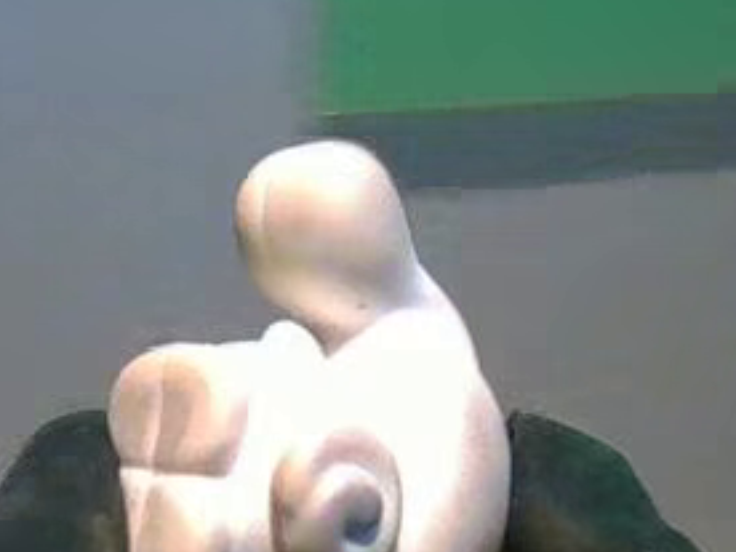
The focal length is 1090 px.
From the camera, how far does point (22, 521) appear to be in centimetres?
7.5

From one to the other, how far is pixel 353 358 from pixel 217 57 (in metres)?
0.517

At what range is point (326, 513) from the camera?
2.98 inches

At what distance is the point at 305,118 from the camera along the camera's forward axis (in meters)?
0.609

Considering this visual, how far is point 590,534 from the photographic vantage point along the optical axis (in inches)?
3.11

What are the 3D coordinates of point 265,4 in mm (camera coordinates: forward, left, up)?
(574, 54, 138)

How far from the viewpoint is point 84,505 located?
78mm

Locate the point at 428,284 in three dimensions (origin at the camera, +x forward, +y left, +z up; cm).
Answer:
(9.3, -0.5, -0.1)

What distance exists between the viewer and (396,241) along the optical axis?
8.9 centimetres

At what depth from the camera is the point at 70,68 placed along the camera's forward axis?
57.2cm

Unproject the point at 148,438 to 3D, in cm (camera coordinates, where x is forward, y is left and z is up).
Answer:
(8.5, 1.8, -1.3)

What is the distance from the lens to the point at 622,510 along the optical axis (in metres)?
0.082

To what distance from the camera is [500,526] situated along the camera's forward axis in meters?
0.087

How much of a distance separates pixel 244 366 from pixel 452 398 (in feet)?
0.054
